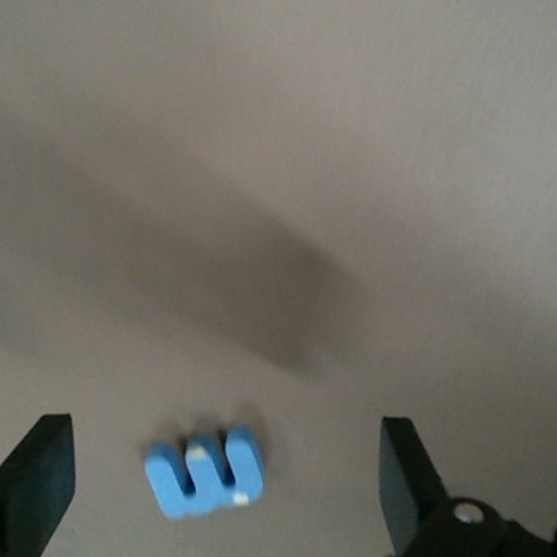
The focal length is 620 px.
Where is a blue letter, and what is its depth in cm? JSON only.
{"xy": [204, 470], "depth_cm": 19.6}
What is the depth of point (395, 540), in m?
0.134
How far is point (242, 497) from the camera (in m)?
0.199
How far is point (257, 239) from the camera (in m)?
0.181
